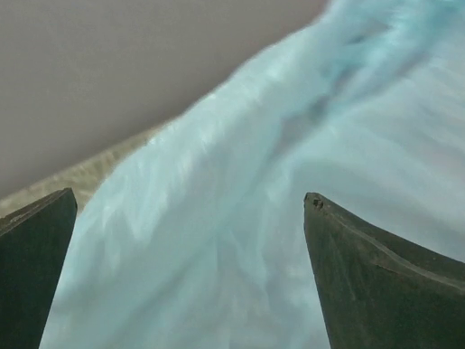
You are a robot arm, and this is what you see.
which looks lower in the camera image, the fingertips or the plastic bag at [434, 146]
the fingertips

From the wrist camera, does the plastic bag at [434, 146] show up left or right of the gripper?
right

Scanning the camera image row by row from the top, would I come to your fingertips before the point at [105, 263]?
yes

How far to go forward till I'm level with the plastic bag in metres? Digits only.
0.149

